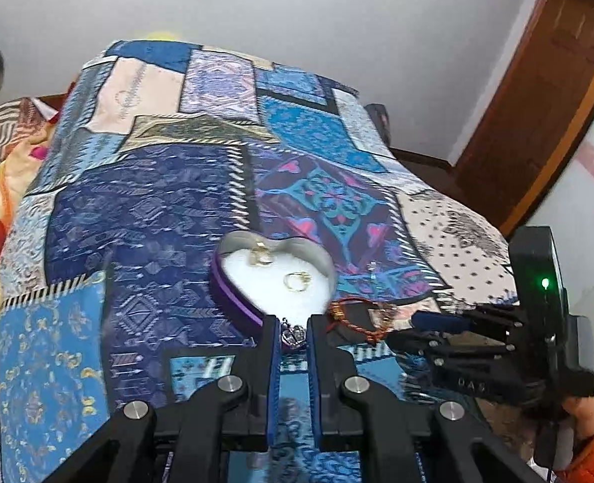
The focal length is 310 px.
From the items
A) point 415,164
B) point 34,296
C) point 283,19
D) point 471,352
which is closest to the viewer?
point 471,352

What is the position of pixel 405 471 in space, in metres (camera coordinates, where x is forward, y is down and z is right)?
(0.048, 0.048, 0.023)

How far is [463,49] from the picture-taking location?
148.2cm

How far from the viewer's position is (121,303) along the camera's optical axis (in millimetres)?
195

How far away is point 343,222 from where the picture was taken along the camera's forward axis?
342 millimetres

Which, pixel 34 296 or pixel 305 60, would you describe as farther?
pixel 305 60

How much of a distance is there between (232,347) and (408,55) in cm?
186.2

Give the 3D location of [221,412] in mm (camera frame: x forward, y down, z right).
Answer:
(68, 43, -19)

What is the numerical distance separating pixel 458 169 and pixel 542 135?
2.585 ft

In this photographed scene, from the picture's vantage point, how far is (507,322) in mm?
209

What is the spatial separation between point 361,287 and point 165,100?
51.8 cm

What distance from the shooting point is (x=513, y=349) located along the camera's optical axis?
0.163m

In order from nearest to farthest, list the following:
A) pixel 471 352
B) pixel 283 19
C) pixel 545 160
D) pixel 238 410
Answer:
pixel 238 410
pixel 471 352
pixel 283 19
pixel 545 160

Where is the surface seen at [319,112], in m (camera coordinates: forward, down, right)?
(0.722, -0.324, 0.058)

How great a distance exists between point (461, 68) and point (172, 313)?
2.190 m

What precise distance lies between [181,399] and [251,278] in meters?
0.104

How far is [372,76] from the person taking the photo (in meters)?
1.547

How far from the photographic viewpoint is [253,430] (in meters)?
0.066

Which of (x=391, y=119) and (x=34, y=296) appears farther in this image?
(x=391, y=119)

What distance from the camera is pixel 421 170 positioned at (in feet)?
6.799

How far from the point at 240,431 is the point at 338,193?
0.323 meters

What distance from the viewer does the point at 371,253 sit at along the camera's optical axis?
34.0 cm

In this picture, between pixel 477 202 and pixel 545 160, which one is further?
pixel 477 202
